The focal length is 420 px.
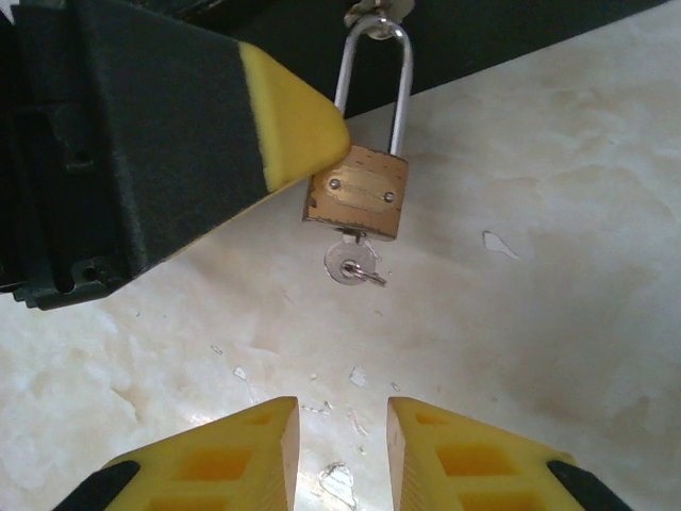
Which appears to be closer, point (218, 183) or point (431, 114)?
point (218, 183)

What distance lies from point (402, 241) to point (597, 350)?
0.084 m

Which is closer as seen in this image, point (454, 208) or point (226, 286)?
point (454, 208)

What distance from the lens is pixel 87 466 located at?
8.04 inches

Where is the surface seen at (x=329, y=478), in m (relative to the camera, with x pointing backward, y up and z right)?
(-0.170, -0.089, -0.005)

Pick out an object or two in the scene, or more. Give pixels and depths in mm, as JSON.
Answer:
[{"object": "padlock", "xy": [356, 192], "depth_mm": 126}, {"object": "key", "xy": [350, 263], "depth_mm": 132}]

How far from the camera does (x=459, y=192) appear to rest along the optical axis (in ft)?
0.580

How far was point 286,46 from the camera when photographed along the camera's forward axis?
0.495 feet

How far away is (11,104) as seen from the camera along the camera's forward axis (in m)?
0.083

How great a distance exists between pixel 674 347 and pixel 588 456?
1.89 inches

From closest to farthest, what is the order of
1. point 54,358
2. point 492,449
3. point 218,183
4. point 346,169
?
point 492,449, point 218,183, point 346,169, point 54,358

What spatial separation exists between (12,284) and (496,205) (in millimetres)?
160

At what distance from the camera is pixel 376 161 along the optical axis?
12.7cm

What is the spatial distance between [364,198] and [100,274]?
7.3cm

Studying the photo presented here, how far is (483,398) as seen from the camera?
0.159m

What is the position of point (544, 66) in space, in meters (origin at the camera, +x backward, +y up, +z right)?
(-0.176, 0.082, 0.086)

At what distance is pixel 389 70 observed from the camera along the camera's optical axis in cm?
17.1

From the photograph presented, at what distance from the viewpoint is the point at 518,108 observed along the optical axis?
176mm
